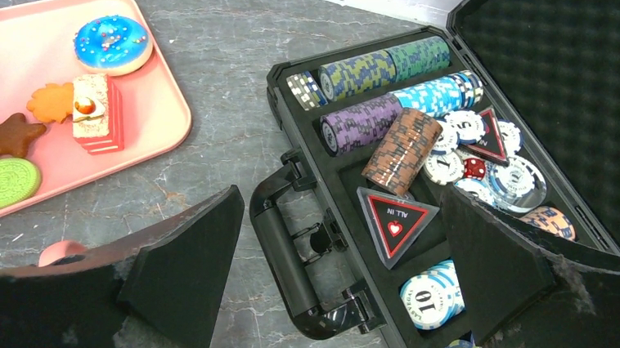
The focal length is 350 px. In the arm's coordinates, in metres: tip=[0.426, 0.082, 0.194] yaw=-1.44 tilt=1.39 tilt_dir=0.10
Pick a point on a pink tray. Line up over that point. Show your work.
Pink tray: pixel (42, 24)
Going straight down, the gripper lands at: (307, 267)
Error right in the image ≈ -0.289 m
Error up in the image ≈ 0.238 m
Image right, in the arm's axes = (cos(yaw), sin(yaw)) = (cos(-1.44), sin(-1.44)) = (0.130, -0.991)
Image up, in the arm's axes = (-sin(yaw), cos(yaw)) = (0.991, 0.130)
Move = error right × image right + error up × image up = -0.289 × (0.130, -0.991) + 0.238 × (0.991, 0.130) = (0.198, 0.317) m
Target = tip + move = (0.426, 0.082) + (0.198, 0.317) = (0.624, 0.399) m
Length of the move = √(0.198² + 0.317²) = 0.374 m
Already lined up (within 0.02 m)? 0.374 ≥ 0.02, so no
